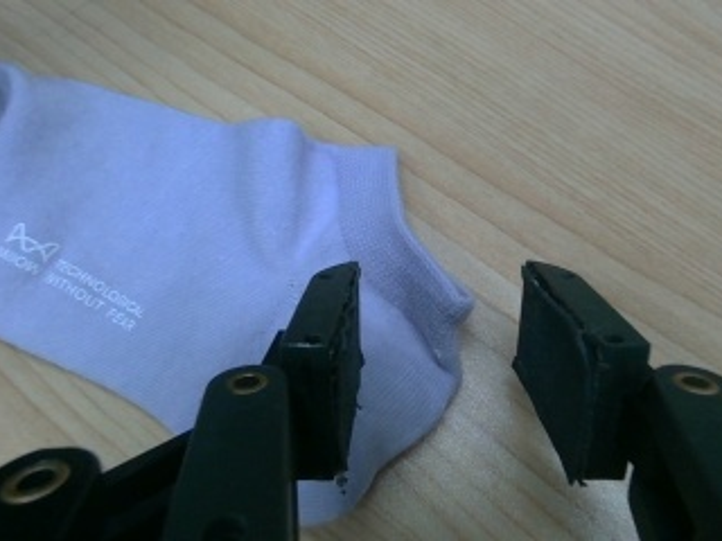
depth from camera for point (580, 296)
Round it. Around 3 inches
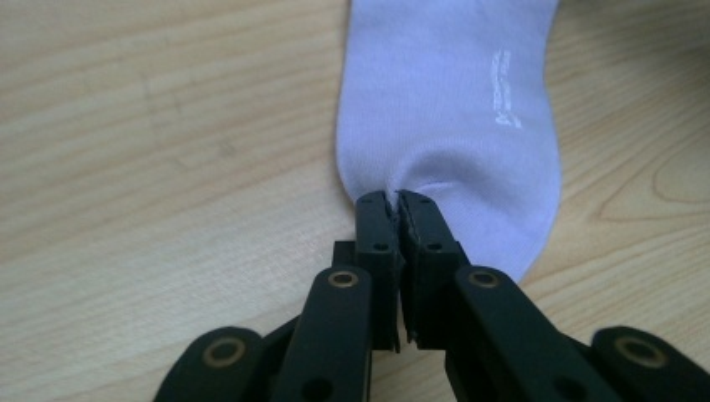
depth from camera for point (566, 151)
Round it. Around 6 inches
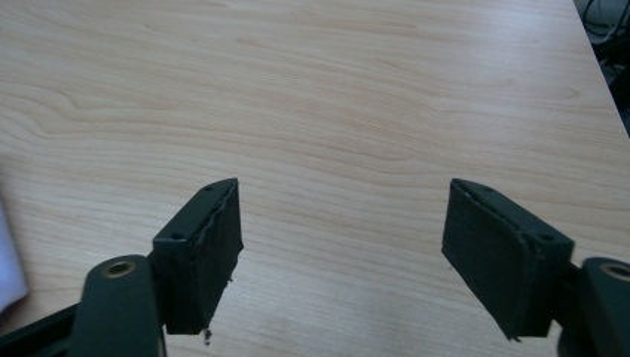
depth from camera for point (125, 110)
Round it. Around 9 inches
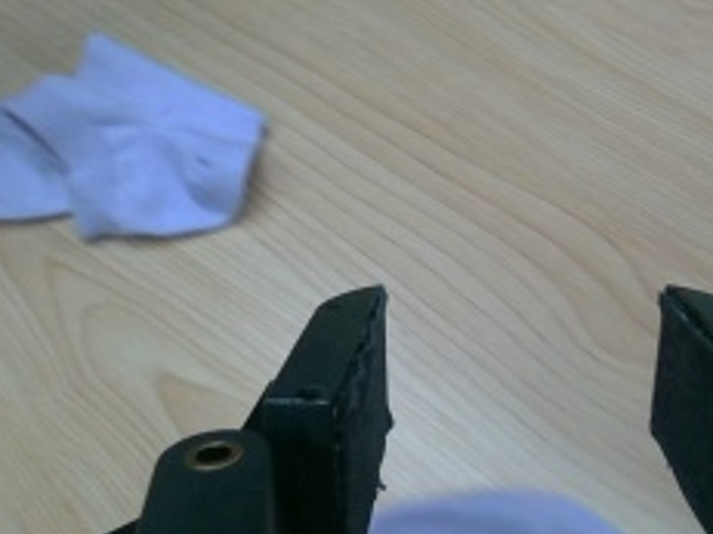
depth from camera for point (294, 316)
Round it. Around 9 inches
